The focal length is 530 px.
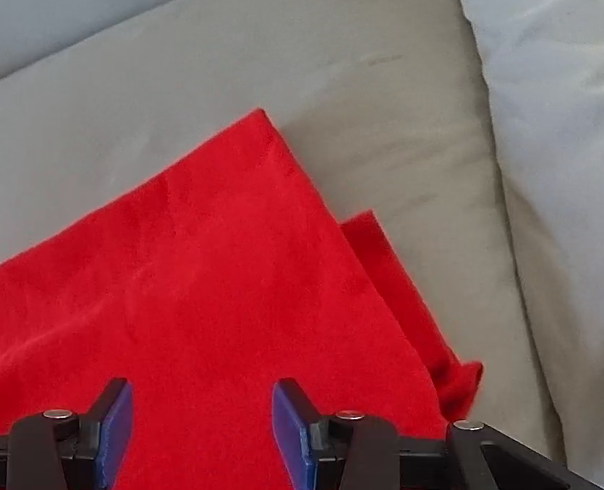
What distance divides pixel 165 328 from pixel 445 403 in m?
0.145

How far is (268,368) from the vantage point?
23.4 cm

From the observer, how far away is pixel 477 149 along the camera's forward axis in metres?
0.300

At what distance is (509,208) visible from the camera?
269mm

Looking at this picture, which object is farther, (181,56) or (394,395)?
(181,56)

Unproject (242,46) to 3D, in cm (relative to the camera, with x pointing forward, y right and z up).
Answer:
(41.7, -4.4, 16.1)

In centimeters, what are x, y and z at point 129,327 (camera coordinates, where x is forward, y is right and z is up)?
(27.6, -9.1, -4.4)

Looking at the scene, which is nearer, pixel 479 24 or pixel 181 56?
pixel 479 24

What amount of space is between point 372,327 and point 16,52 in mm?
606

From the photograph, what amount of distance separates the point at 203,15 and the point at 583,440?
45.4 centimetres

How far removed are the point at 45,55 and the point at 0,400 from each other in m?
0.483

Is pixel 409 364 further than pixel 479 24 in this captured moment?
No

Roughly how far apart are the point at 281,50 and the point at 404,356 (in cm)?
27.3

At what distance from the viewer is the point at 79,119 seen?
0.447 m

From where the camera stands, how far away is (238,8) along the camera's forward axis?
0.454 meters

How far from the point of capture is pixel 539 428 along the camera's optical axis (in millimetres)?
202

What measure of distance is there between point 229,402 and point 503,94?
0.228 metres

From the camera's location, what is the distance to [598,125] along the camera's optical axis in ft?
0.742

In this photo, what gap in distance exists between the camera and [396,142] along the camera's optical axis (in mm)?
314

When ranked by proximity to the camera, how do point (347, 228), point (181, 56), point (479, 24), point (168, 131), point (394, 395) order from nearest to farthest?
1. point (394, 395)
2. point (347, 228)
3. point (479, 24)
4. point (168, 131)
5. point (181, 56)

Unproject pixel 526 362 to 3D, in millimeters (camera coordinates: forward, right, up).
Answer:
(221, 101, -50)

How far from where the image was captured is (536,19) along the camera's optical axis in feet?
0.912

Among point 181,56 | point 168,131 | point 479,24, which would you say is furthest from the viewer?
point 181,56
